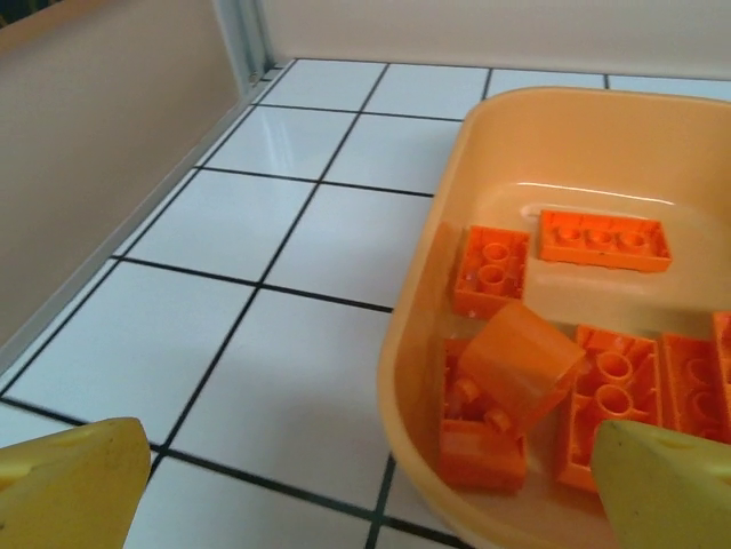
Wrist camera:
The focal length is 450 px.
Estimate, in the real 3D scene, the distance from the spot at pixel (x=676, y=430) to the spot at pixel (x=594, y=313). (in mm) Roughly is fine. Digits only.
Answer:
70
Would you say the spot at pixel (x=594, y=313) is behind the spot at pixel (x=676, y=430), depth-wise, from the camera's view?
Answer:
Yes.
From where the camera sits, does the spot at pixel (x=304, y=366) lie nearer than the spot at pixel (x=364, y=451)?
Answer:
No.
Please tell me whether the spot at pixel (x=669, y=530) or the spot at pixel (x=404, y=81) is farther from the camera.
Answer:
spot at pixel (x=404, y=81)
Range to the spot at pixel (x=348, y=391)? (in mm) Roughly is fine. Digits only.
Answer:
212
